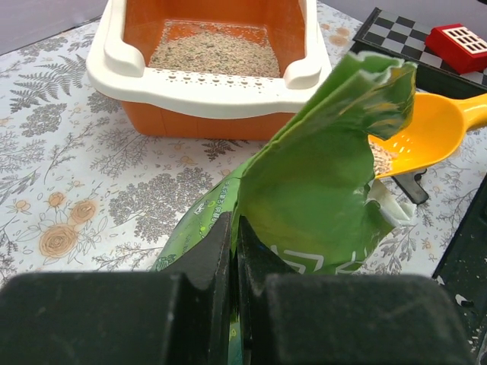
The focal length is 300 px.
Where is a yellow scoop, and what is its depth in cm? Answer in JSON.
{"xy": [438, 127], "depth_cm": 22.8}
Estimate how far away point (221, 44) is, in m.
0.54
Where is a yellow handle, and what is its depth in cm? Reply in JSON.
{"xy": [474, 106], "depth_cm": 22.1}
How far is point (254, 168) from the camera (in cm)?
11.9
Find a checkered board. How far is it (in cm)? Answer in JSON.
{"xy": [394, 34], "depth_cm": 57.0}
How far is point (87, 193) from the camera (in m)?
0.37
